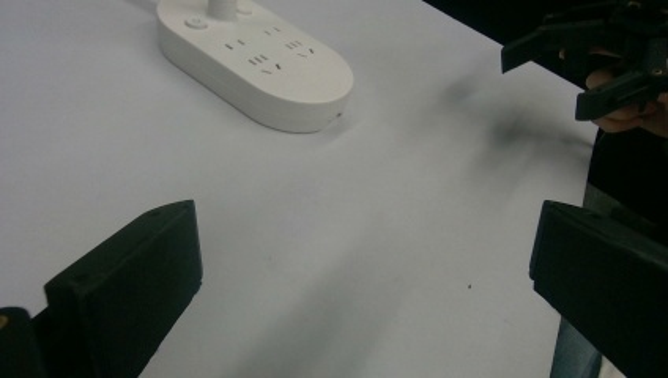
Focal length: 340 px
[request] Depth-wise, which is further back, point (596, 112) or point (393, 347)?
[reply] point (596, 112)
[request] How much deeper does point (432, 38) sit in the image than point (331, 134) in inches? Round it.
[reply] approximately 7 inches
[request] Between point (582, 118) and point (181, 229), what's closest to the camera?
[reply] point (181, 229)
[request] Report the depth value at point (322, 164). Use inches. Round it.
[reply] approximately 10 inches
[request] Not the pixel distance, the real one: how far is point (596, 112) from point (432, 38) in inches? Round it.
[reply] approximately 10 inches
